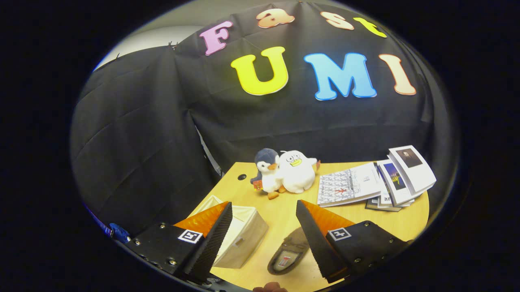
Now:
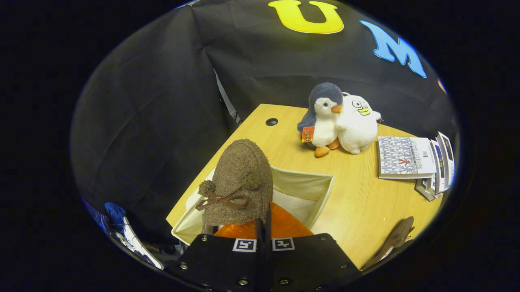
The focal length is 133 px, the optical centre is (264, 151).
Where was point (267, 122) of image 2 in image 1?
[239, 177]
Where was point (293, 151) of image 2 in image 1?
[254, 197]
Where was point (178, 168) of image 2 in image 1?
[174, 211]
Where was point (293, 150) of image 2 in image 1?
[254, 196]
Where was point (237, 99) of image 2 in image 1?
[218, 158]
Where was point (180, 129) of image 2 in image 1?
[174, 181]
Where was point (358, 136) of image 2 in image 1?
[294, 181]
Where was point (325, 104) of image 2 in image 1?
[262, 165]
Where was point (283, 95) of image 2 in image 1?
[251, 153]
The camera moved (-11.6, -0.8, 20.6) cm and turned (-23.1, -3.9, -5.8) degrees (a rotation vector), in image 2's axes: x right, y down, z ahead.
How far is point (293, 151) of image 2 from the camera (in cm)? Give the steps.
Same point in image 1: (254, 197)
Lens distortion: too large to triangulate
Depth: about 45.0 cm
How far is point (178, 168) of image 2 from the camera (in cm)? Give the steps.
Same point in image 1: (174, 211)
Lens distortion: too large to triangulate
Depth: about 77.1 cm
